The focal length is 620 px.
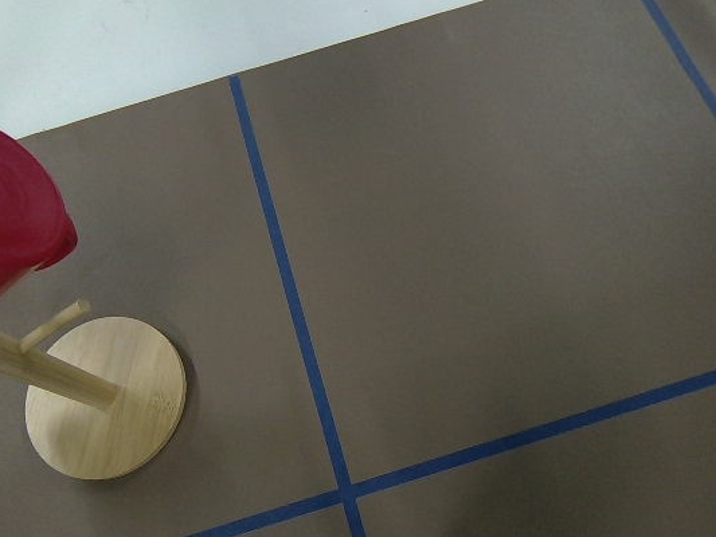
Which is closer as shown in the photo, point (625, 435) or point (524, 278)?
point (625, 435)

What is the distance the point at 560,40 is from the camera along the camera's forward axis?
58.3cm

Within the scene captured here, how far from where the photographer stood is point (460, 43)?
1.940 feet

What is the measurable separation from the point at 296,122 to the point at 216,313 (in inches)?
7.50

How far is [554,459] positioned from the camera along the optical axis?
0.450 metres

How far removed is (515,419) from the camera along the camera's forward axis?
0.463 metres

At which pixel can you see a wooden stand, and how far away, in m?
[102,395], 0.462 m

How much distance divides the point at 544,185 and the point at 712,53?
0.669ft

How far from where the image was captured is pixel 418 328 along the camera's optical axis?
1.621ft

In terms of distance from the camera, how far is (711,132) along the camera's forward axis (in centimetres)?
53.5

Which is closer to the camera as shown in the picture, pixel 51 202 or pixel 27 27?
pixel 51 202

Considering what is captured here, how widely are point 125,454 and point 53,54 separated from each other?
0.467 metres

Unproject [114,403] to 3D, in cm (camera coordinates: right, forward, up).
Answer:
(-18.8, 47.9, -10.4)

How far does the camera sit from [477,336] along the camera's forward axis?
488mm

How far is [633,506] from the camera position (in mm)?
434

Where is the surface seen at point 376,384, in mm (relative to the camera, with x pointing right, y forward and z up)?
(14, 480, -90)

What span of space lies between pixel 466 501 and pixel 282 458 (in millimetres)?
138

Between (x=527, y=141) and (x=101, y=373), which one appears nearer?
(x=101, y=373)
